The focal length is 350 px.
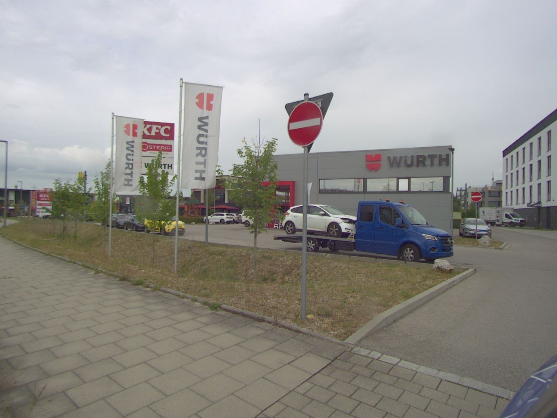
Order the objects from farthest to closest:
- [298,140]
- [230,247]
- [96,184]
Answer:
[96,184] > [230,247] > [298,140]

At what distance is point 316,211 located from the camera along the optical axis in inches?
629

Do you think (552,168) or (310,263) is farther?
(552,168)

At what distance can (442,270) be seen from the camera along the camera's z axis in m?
10.1

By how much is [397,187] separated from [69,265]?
80.1 ft

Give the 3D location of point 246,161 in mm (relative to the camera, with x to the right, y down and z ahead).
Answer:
(-1057, -1544, 11489)

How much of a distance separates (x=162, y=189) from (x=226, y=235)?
980 centimetres

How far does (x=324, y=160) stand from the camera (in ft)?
97.5

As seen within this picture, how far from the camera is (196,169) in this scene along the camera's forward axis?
13232 mm

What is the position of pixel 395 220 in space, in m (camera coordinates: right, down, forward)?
(4.35, 0.40, 13.06)

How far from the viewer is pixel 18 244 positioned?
44.0 feet

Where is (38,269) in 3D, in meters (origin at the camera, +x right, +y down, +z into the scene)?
(-5.64, 1.36, 7.90)

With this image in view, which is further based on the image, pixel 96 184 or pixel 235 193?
pixel 96 184

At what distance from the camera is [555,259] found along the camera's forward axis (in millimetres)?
13962

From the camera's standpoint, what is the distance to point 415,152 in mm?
26994

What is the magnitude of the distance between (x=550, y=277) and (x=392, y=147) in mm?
19055

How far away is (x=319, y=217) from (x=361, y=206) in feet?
7.16

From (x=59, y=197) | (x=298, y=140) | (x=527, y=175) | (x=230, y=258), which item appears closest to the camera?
(x=298, y=140)

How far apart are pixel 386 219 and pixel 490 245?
8.55 meters

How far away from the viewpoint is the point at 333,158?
96.6ft

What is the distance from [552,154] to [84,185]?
182 ft

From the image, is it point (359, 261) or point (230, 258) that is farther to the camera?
point (230, 258)

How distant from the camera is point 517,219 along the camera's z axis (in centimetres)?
5294
